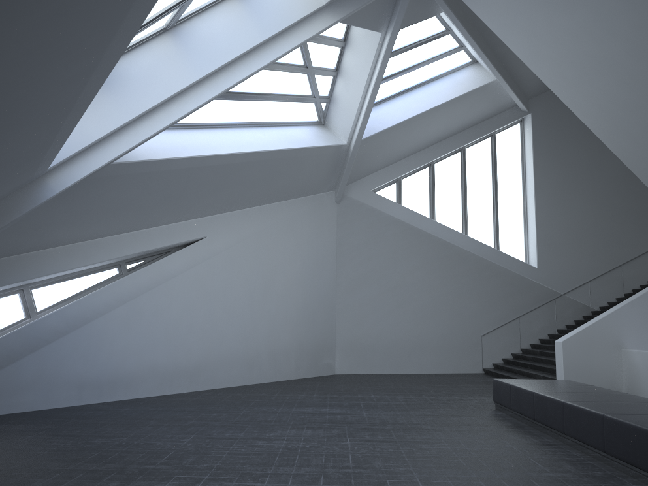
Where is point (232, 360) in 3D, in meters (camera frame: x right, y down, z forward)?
(-2.28, 2.93, 14.49)

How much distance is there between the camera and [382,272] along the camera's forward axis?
1939 cm

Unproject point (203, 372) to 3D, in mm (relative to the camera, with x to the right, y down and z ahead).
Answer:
(-2831, 3029, 13610)

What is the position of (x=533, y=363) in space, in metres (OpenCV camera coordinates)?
(6.29, 3.62, 17.42)

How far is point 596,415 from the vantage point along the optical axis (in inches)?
271

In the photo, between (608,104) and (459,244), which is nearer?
(608,104)

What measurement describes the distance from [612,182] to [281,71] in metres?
14.7

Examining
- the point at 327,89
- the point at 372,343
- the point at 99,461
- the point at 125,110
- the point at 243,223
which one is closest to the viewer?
the point at 99,461

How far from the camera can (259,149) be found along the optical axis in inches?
556

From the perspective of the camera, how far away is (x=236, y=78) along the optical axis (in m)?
11.1

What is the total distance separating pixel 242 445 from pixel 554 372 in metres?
10.7

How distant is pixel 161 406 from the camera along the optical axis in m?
10.8

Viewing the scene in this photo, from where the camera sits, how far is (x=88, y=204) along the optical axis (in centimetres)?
1091

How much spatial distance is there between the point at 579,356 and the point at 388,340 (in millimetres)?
6905

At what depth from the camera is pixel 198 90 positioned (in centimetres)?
1073

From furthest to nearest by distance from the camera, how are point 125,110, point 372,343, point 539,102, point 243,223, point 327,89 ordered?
point 539,102, point 372,343, point 327,89, point 243,223, point 125,110

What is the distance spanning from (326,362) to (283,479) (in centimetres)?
1233

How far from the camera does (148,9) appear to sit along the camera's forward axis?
4.44 metres

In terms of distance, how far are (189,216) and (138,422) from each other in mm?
5811

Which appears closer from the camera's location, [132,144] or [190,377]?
[132,144]

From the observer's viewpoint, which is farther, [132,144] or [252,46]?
[252,46]

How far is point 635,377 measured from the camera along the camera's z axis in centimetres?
1324

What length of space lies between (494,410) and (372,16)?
30.2 feet
